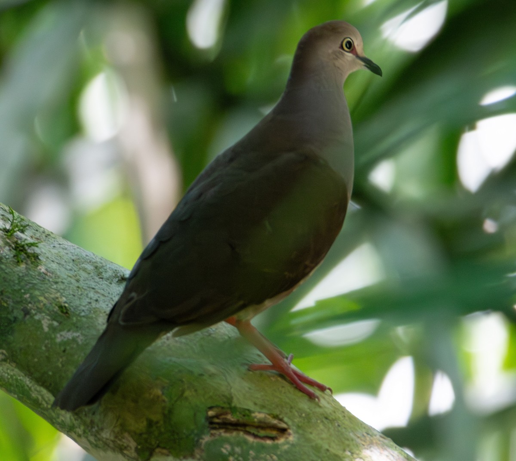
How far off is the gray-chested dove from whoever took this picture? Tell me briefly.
Approximately 48.8cm.
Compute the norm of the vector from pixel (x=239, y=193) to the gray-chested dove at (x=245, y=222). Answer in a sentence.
It's about 1.8cm.
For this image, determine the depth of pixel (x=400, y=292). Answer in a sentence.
That's 44.2cm.
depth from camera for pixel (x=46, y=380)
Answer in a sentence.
Pixel (x=46, y=380) sits about 48.0cm away.
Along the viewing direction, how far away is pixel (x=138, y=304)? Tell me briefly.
Looks like 46.7cm.
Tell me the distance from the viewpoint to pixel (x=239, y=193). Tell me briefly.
Roughly 49.6cm from the viewpoint.
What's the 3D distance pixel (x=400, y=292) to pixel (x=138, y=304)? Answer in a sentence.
My estimate is 12.9cm.
